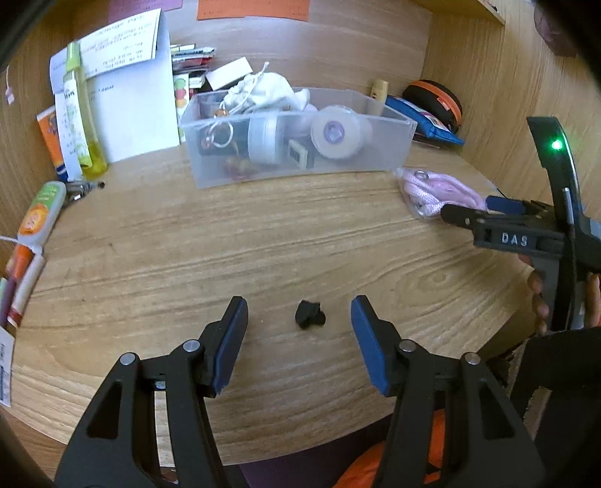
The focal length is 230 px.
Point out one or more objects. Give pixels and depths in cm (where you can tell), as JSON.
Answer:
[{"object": "clear bin", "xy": [302, 147]}, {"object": "desk", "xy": [263, 244], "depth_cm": 17.5}]

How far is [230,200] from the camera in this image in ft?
0.681

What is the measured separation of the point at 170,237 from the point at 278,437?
0.537 feet

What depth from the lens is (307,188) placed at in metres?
0.232

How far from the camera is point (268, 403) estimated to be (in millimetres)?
99

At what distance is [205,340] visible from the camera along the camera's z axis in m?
0.079

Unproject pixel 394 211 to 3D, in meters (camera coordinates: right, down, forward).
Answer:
(0.095, -0.032, 0.221)

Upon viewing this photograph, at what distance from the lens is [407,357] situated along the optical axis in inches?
2.61

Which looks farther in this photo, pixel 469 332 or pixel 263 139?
pixel 263 139

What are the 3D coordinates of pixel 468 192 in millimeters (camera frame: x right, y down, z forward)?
(216, -66, 236)

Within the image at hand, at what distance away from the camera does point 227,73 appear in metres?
0.281

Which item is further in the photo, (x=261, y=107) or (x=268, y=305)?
(x=261, y=107)

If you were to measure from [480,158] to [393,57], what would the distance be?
304mm

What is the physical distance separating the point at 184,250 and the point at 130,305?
6.1 centimetres

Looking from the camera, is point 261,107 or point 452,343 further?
point 261,107

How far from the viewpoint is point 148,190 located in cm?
21.1

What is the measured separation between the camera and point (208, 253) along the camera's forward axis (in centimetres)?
16.3

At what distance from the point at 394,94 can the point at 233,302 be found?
59.2 cm
